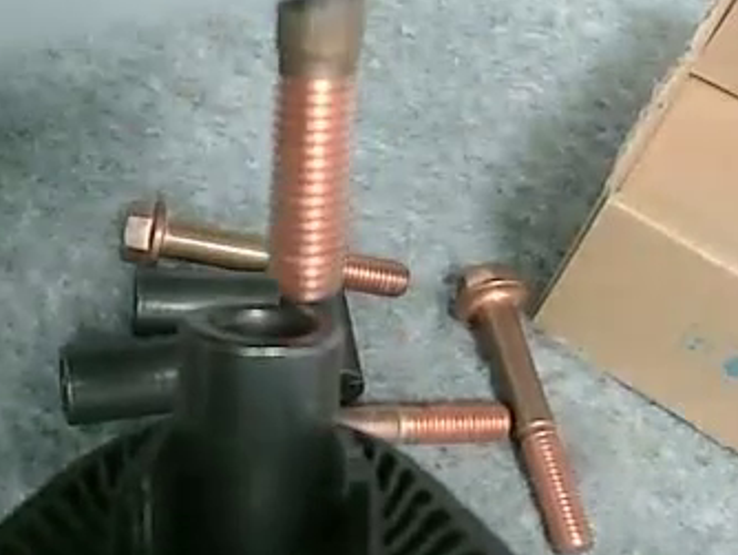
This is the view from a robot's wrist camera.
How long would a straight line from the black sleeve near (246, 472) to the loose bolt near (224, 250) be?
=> approx 14.7 cm
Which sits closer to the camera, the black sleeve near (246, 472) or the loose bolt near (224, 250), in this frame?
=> The black sleeve is closer.
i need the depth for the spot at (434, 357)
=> It's about 25.3 cm away.
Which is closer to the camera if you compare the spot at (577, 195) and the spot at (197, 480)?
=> The spot at (197, 480) is nearer.
